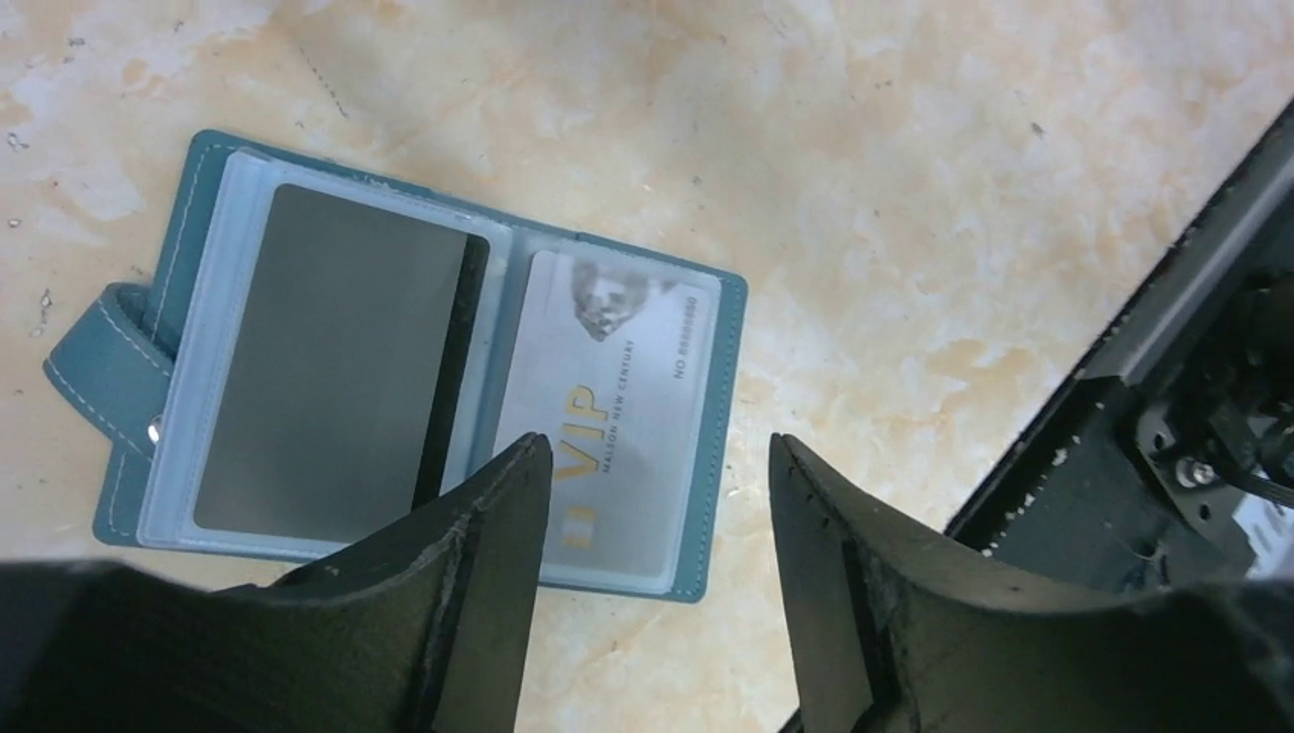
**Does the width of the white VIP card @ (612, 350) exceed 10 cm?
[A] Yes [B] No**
B

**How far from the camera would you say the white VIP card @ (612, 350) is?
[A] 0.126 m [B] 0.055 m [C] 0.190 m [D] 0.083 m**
C

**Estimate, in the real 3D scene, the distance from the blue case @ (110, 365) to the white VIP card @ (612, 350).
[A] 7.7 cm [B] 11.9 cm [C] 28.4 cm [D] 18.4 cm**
B

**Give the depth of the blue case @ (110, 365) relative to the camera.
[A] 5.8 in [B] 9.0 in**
A

